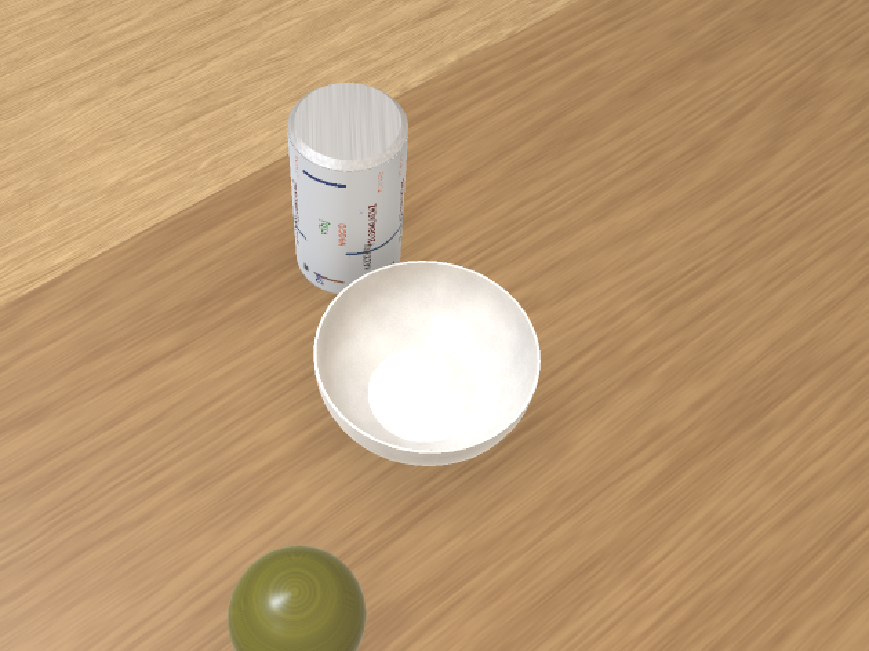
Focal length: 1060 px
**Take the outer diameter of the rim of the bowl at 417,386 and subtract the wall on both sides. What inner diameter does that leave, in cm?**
12

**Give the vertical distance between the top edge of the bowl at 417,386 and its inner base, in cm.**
5

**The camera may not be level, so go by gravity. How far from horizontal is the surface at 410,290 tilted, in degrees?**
67

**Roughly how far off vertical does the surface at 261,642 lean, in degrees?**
42

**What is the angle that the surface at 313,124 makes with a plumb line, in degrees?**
90

